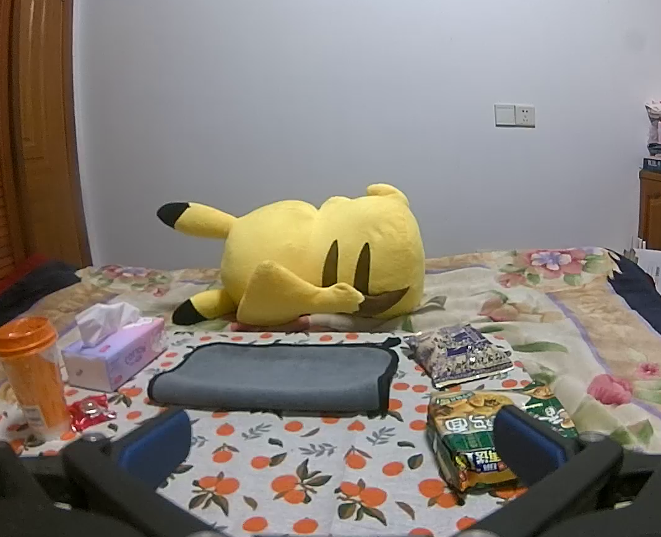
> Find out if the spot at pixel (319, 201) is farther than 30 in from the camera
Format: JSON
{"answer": true}
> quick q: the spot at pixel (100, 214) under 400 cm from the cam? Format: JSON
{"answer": true}
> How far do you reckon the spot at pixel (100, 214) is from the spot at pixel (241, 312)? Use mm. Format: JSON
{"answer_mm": 1640}
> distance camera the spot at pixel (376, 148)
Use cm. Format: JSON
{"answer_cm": 182.5}
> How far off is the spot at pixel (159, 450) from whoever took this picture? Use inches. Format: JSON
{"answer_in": 4.0}
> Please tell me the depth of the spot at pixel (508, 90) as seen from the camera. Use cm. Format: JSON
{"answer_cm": 168.1}
